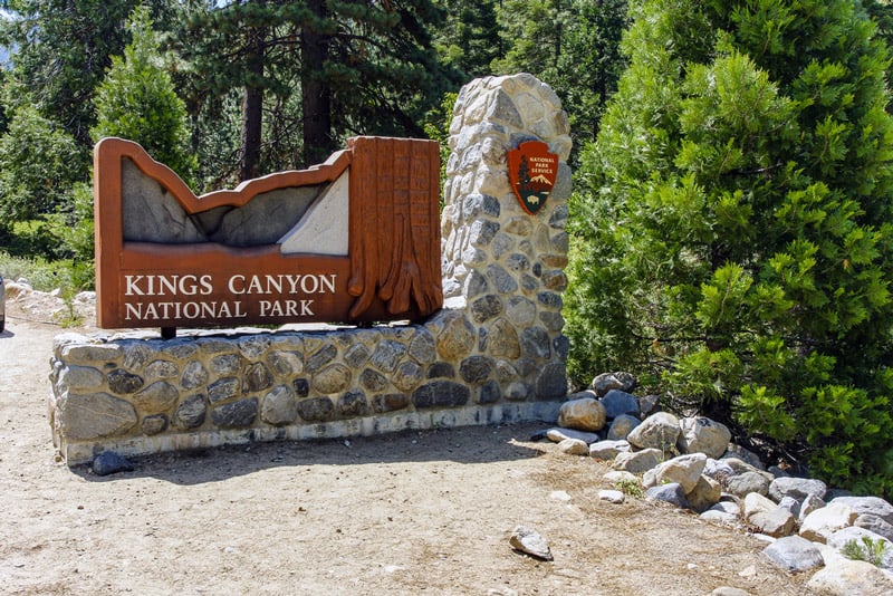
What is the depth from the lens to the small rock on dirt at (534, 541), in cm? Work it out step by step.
Opposite edges: (509, 538), (553, 556)
True size parallel to the image plane ≈ 24.1 cm
Apparent size = √((553 − 509)² + (556 − 538)²) = 48 px
Focal length ≈ 790 px
Distance from the camera = focal length × true size / apparent size = 790 × 24.1 / 48 = 396.6 cm
